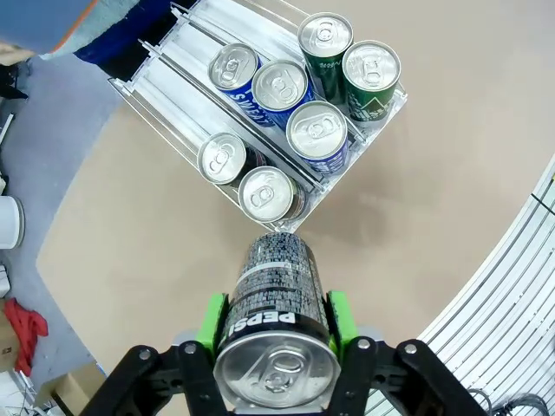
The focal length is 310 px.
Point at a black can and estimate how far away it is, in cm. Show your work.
Location: (226, 158)
Edge pixels: (215, 183), (242, 141)
Apparent size = sqrt((242 - 215)^2 + (183 - 141)^2) = 50 px
True size: about 4.9 cm
Depth = focal length * true size / apparent size = 310 * 4.9 / 50 = 30.4 cm
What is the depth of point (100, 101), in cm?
158.2
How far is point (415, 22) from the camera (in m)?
0.36
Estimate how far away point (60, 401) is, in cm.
116.9
